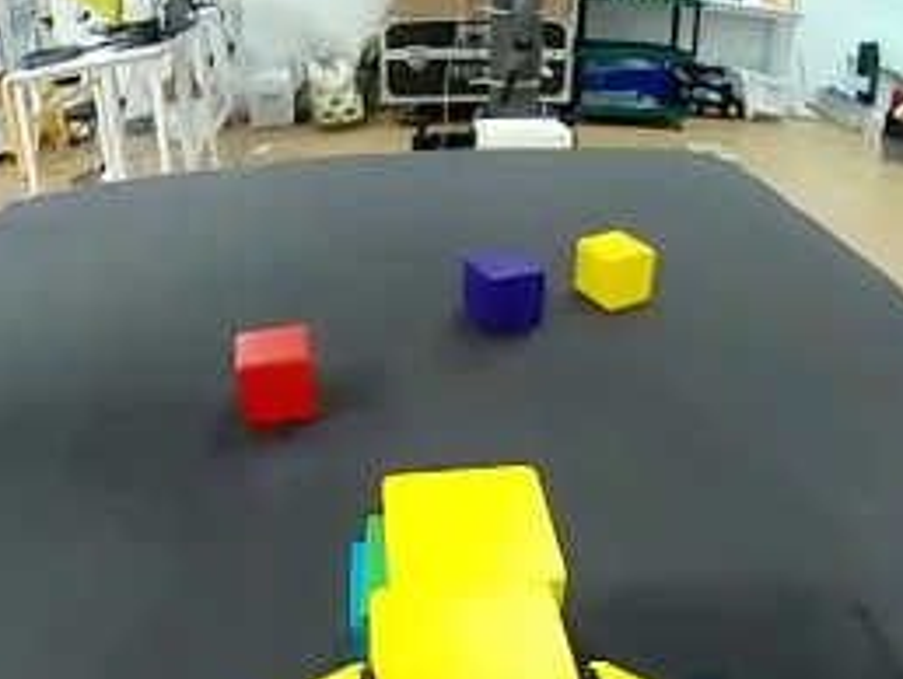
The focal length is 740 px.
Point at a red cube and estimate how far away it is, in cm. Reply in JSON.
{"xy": [278, 379], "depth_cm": 29.1}
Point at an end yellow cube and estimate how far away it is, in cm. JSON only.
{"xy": [456, 526], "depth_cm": 13.2}
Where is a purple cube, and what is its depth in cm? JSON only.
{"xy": [502, 274], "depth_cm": 35.3}
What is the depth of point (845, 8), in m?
4.107
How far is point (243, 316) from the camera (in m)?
0.374
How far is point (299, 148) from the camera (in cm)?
331.6
